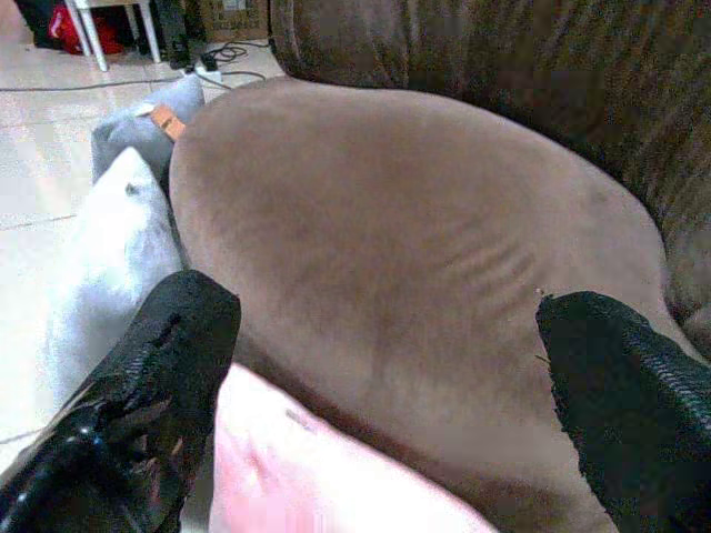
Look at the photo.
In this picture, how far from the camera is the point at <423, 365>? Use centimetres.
33.1cm
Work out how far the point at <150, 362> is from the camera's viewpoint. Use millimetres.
65mm
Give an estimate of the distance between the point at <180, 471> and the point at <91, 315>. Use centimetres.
39.4cm
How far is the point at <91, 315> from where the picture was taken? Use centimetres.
40.4cm
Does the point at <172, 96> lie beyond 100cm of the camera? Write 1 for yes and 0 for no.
0
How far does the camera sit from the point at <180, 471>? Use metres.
0.070m
